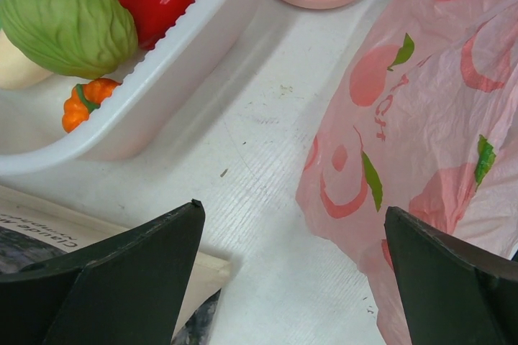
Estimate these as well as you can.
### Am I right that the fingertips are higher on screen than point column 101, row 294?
Yes.

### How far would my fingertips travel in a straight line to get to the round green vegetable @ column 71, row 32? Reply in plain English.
Looks like 25.6 cm.

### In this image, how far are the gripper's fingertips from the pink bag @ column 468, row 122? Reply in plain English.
About 9.5 cm from the pink bag @ column 468, row 122.

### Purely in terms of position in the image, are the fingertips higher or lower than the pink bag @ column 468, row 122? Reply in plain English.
The fingertips are lower in the image.

